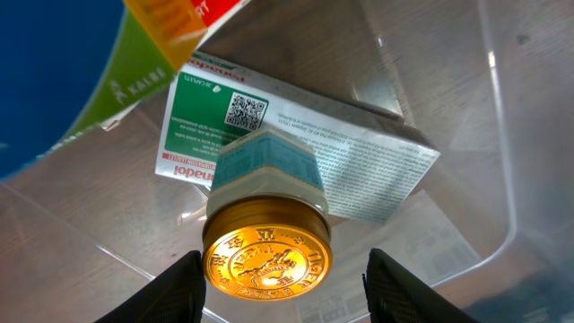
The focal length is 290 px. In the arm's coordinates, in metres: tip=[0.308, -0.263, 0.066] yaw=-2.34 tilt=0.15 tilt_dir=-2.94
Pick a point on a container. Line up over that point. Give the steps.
Container: pixel (267, 256)
Going straight down, the gripper lands at: (286, 265)
Error right in the picture ≈ -0.005 m
Error up in the picture ≈ 0.010 m
Picture right, in the arm's axes = (cos(yaw), sin(yaw)) = (cos(-2.34), sin(-2.34)) = (-0.696, -0.718)
Picture up, in the arm's axes = (-sin(yaw), cos(yaw)) = (0.718, -0.696)
Move = error right · picture right + error up · picture up = -0.005 · (-0.696, -0.718) + 0.010 · (0.718, -0.696) = (0.011, -0.003) m
Goal = tip + move = (0.308, -0.263) + (0.011, -0.003) = (0.319, -0.266) m
Distance to move = √(0.011² + (-0.003)²) = 0.011 m
Lined up already (within 0.02 m)? 0.011 < 0.02, so yes
